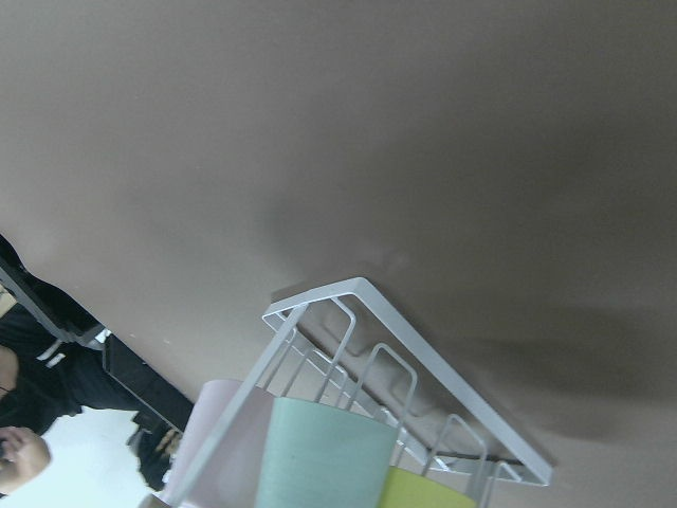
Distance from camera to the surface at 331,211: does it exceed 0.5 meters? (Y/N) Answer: N
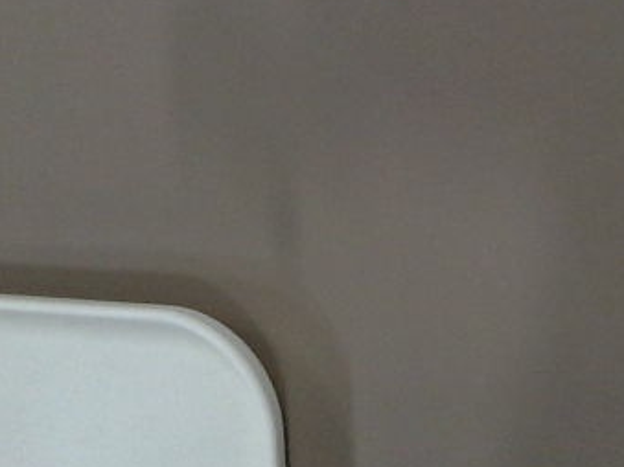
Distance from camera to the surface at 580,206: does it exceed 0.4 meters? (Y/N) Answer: N
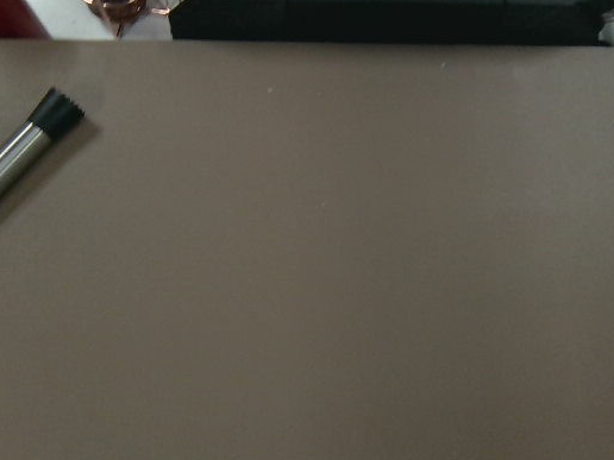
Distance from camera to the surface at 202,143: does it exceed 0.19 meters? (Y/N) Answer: Y
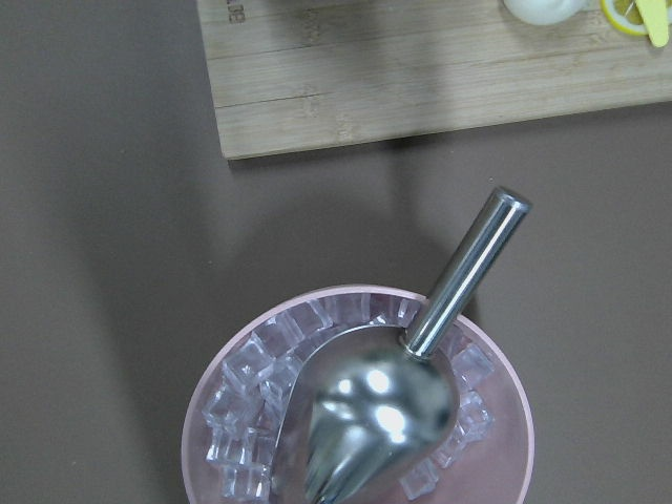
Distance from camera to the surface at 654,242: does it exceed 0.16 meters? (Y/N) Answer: Y
